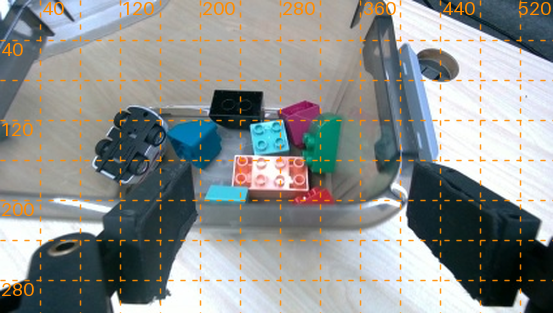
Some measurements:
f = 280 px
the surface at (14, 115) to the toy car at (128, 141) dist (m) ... 0.170
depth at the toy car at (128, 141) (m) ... 0.235
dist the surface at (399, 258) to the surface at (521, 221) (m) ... 0.194
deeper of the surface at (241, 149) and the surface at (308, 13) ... surface at (308, 13)
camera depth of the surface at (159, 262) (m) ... 0.072
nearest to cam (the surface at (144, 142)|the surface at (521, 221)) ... surface at (521, 221)
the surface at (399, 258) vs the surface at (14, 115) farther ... surface at (14, 115)
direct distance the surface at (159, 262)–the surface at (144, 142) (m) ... 0.184
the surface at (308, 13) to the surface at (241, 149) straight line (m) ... 0.208
